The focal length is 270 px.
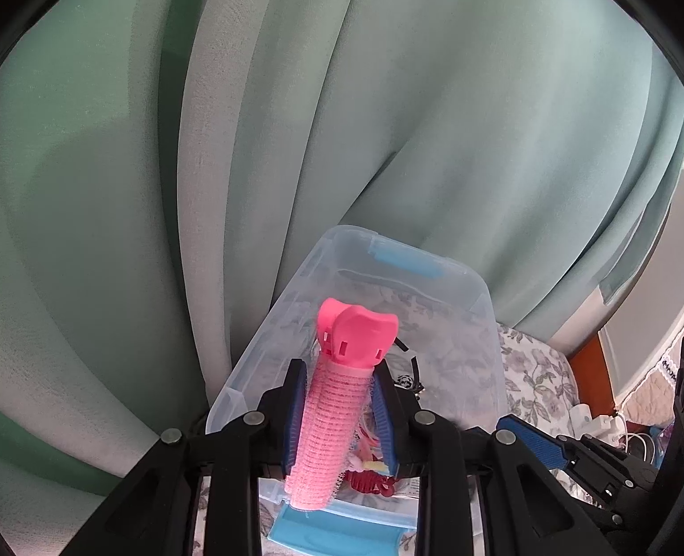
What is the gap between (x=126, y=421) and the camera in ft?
0.50

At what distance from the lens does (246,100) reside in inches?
7.26

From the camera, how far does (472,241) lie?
388 mm

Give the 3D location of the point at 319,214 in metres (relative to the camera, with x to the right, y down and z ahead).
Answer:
(-0.031, -0.090, 0.377)

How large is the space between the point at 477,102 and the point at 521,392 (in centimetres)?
45.9

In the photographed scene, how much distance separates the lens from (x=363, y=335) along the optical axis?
0.312ft

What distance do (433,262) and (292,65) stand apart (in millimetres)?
275

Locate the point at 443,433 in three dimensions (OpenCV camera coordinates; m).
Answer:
(0.030, 0.044, 0.065)

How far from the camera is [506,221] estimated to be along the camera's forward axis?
0.36m

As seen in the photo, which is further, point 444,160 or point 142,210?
point 444,160

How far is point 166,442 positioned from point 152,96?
0.23m

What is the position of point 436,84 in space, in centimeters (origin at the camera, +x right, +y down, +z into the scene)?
(11.5, -23.5, 25.2)

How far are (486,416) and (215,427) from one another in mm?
204

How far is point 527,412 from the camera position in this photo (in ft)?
1.13

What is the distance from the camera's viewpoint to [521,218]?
1.149 feet

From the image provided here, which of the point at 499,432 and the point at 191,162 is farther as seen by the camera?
the point at 191,162

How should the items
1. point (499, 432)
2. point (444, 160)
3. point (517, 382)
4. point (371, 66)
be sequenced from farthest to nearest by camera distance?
point (517, 382) → point (444, 160) → point (371, 66) → point (499, 432)

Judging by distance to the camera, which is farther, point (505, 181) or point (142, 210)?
point (505, 181)

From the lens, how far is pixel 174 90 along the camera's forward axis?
5.75 inches

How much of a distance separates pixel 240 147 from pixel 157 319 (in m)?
0.21

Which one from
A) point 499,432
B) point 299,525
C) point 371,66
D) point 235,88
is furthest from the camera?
point 371,66

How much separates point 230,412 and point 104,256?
177 millimetres

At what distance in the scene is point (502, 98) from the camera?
22.9 centimetres
